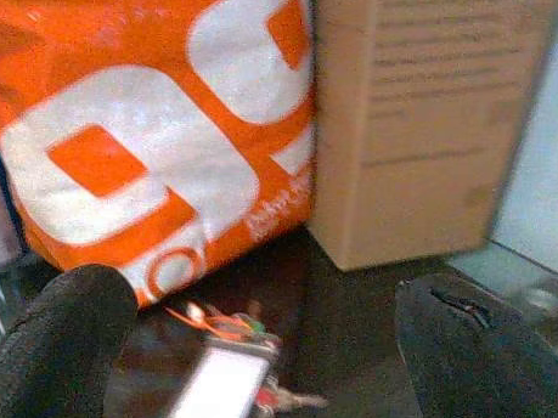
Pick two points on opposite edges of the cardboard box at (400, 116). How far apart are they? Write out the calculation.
Physical size ≈ 18.6 cm
Edge pixels: (318, 115), (523, 119)
Apparent size = √((523 − 318)² + (119 − 115)²) = 205 px
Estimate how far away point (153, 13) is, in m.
0.35
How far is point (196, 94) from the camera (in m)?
0.39
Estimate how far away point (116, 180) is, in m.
0.40
